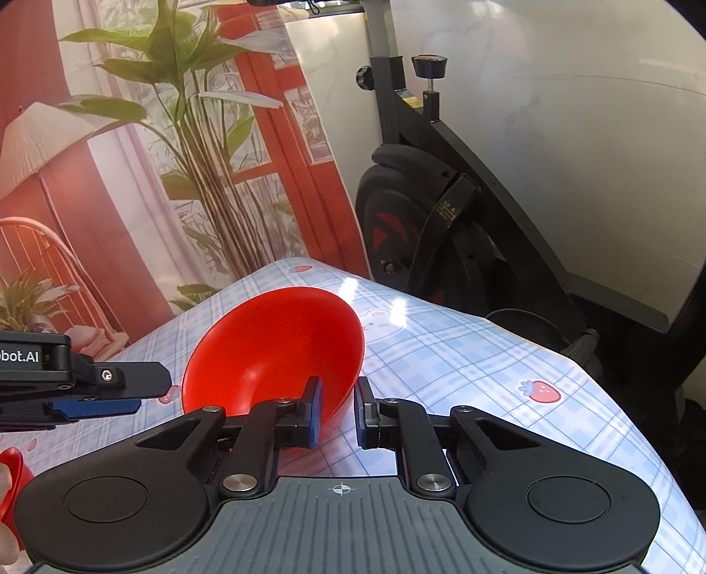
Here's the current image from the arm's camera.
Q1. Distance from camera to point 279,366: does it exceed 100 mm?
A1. Yes.

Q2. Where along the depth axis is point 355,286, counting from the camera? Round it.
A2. 36 cm.

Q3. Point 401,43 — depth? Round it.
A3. 70 cm.

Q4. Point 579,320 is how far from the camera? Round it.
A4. 36 cm.

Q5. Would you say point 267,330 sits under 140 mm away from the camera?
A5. No.

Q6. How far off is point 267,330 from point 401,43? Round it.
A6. 93 cm.

